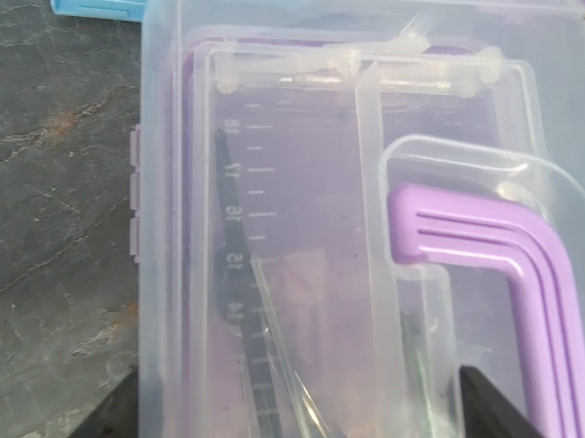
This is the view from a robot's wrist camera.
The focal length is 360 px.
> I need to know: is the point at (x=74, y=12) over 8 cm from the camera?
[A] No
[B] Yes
B
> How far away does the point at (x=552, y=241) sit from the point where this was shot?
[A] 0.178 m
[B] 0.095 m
B
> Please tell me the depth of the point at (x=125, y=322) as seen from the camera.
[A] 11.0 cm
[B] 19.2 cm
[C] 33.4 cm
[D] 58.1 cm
B
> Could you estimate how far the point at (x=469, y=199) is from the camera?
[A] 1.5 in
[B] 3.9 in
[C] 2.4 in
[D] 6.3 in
B
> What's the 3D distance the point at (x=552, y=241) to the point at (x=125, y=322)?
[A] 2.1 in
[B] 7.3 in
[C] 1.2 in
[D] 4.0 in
B
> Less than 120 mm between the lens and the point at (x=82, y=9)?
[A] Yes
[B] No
B
